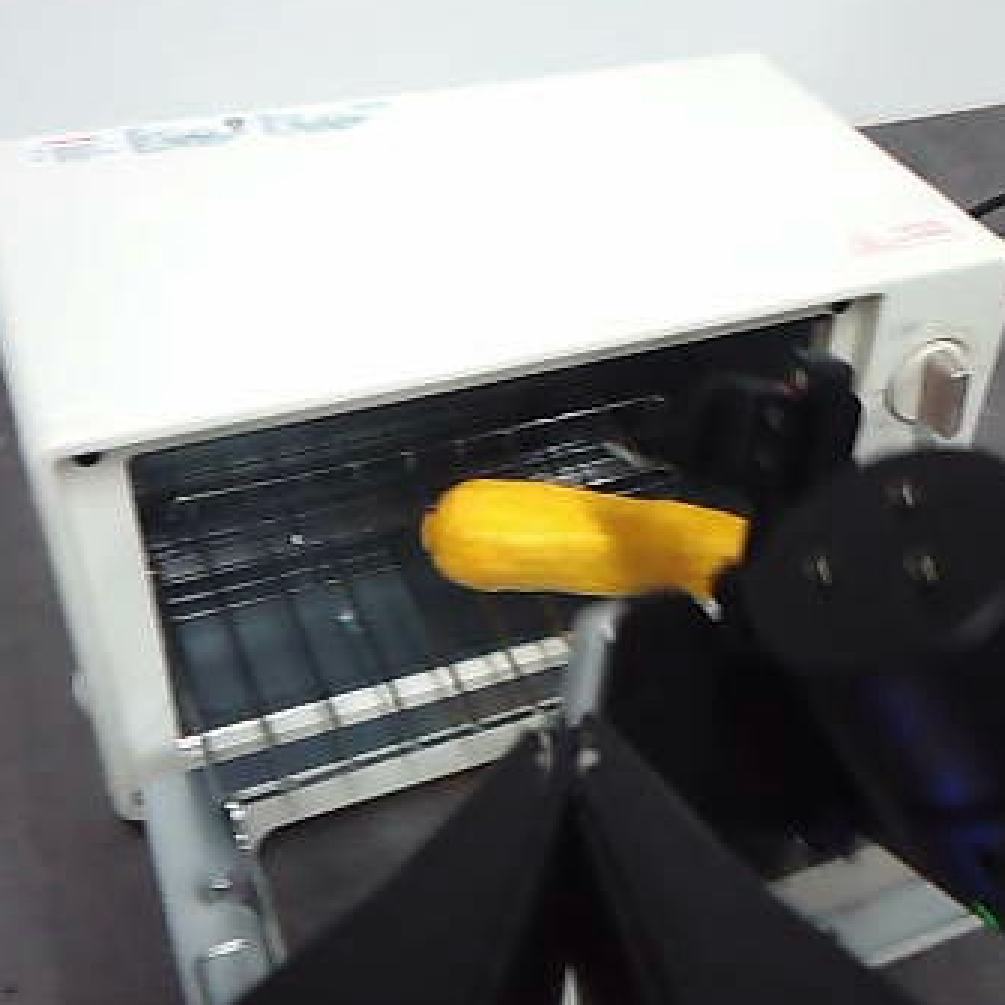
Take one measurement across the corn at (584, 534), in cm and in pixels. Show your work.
True span ≈ 3.9 cm
Edges: (580, 596), (587, 489)
Span in the image = √((587 − 580)² + (596 − 489)²) = 107 px
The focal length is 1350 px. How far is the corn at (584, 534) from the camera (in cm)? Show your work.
Distance = focal length × true span ÷ span in the image = 1350 × 3.9 ÷ 107 = 49.2 cm
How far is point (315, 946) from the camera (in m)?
0.09
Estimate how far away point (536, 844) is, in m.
0.10
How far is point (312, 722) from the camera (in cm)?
51.3
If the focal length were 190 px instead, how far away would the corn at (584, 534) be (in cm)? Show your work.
Distance = focal length × true span ÷ span in the image = 190 × 3.9 ÷ 107 = 6.9 cm
